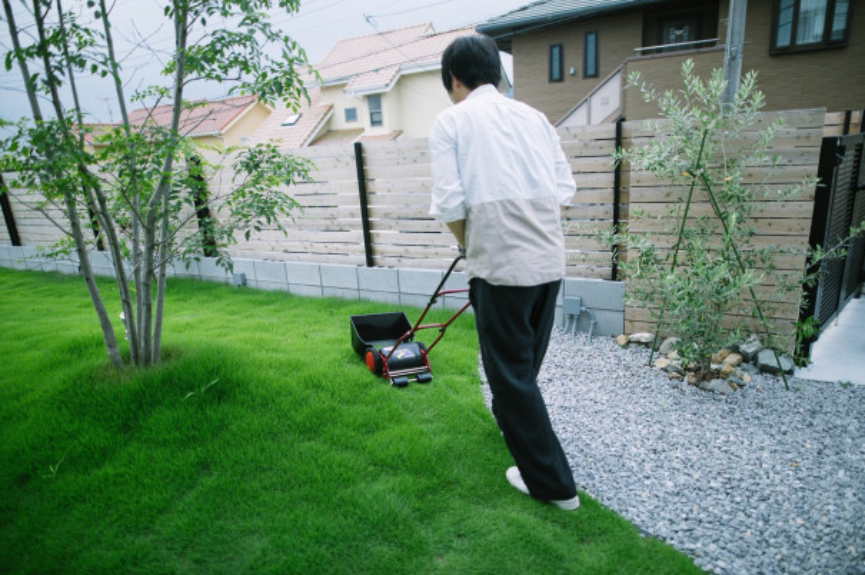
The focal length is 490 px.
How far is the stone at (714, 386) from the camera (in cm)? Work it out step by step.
Opposite edges: (699, 383), (734, 390)
Physical size ≈ 23.0 cm
Size in the image = √((734 − 699)² + (390 − 383)²) = 36 px
Distance from the camera = focal length × physical size / size in the image = 490 × 23.0 / 36 = 313.1 cm
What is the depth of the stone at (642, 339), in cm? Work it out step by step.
Opposite edges: (628, 338), (654, 338)
Physical size ≈ 21.2 cm
Size in the image = 654 − 628 = 26 px
Distance from the camera = focal length × physical size / size in the image = 490 × 21.2 / 26 = 399.5 cm
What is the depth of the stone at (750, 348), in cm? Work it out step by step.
Opposite edges: (741, 355), (760, 341)
Physical size ≈ 17.4 cm
Size in the image = √((760 − 741)² + (355 − 341)²) = 24 px
Distance from the camera = focal length × physical size / size in the image = 490 × 17.4 / 24 = 355.2 cm
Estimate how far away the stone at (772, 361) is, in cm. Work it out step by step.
Opposite edges: (756, 359), (794, 366)
Physical size ≈ 26.8 cm
Size in the image = √((794 − 756)² + (366 − 359)²) = 39 px
Distance from the camera = focal length × physical size / size in the image = 490 × 26.8 / 39 = 336.7 cm
